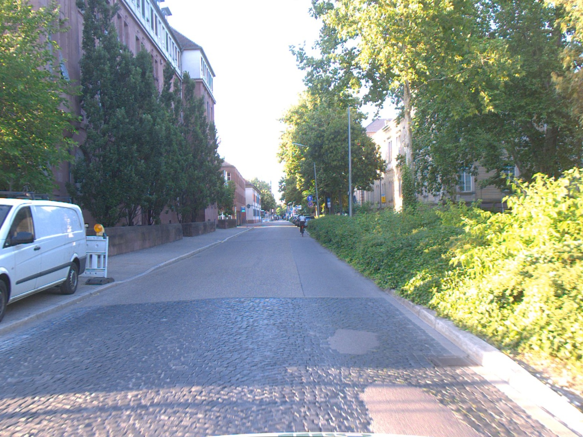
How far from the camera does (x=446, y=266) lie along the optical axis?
426 inches

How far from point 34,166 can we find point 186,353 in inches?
328

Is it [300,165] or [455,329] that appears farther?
[300,165]

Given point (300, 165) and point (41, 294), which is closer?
point (41, 294)

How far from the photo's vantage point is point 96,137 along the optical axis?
25.1m

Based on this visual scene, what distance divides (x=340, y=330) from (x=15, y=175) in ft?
29.0

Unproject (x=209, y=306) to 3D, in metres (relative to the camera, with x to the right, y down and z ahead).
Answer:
(-1.54, 1.59, 11.11)

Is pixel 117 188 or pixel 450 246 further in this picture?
pixel 117 188

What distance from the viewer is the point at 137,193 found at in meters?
26.7

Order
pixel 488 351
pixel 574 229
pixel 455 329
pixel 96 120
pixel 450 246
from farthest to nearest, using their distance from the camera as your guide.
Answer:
1. pixel 96 120
2. pixel 450 246
3. pixel 574 229
4. pixel 455 329
5. pixel 488 351

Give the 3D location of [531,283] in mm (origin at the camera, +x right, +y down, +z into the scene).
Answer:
(2927, 754, 7166)

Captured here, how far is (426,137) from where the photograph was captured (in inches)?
1776

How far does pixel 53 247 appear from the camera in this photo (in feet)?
36.3

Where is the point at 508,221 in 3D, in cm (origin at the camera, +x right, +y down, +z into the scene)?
(359, 5, 973)

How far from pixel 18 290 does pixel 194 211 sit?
39347mm

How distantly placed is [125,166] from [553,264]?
71.5 feet

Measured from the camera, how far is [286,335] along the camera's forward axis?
831 cm

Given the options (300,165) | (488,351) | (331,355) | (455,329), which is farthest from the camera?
(300,165)

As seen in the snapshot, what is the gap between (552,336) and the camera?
5981 millimetres

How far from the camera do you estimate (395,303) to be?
11178 millimetres

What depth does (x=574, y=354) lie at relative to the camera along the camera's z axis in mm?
5578

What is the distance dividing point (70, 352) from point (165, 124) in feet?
80.7

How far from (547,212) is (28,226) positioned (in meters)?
8.66
